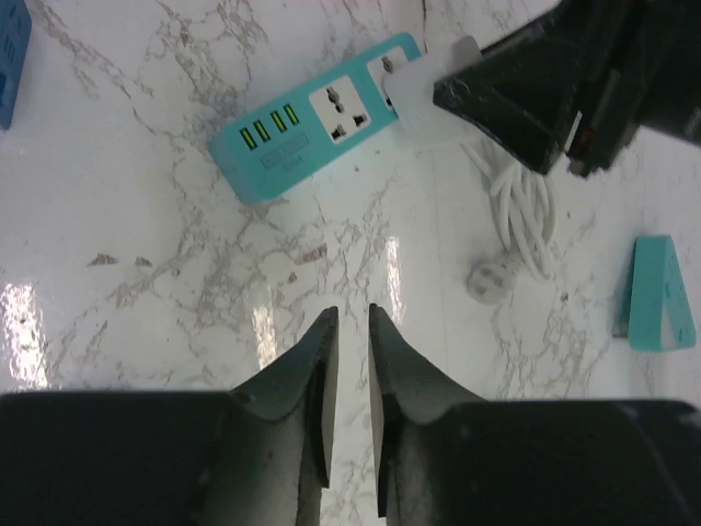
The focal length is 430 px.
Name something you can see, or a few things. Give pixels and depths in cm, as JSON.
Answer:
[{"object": "marble table", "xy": [164, 285], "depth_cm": 25.2}, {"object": "teal wedge", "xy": [657, 296], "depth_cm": 45.3}]

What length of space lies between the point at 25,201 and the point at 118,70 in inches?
3.39

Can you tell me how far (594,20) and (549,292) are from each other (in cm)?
31.8

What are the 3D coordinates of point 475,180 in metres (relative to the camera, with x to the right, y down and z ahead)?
(0.103, -0.073, 0.370)

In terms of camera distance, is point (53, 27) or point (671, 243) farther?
point (671, 243)

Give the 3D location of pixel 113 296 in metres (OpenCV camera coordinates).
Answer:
(-0.137, 0.018, 0.239)

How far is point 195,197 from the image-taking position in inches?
10.19

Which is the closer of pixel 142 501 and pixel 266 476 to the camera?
pixel 142 501

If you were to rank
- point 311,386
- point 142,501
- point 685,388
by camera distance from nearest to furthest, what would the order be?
point 142,501 → point 311,386 → point 685,388

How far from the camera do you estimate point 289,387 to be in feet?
0.267

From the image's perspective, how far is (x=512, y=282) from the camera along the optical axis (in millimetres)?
372

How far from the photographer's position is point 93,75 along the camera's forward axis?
0.757 ft

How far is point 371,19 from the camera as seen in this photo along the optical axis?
314 millimetres

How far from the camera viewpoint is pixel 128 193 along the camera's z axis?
0.241 metres

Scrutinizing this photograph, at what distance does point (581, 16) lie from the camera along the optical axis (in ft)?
0.515

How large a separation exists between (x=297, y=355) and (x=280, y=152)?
178 millimetres

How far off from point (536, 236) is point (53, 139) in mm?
368

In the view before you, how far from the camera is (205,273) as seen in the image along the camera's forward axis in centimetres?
26.3
